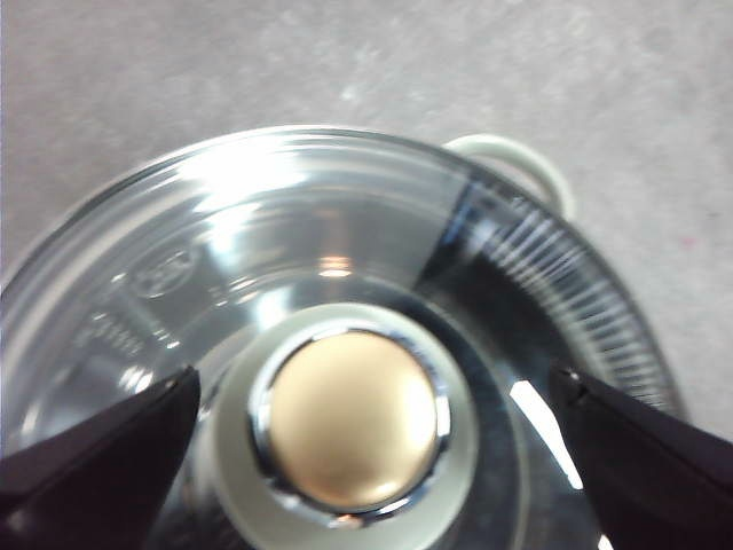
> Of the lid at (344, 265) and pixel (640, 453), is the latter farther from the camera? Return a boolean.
false
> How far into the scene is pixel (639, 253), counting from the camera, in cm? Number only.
36.8
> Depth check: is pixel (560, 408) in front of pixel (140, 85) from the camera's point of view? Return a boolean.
true
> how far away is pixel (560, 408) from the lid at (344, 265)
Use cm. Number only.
15.0
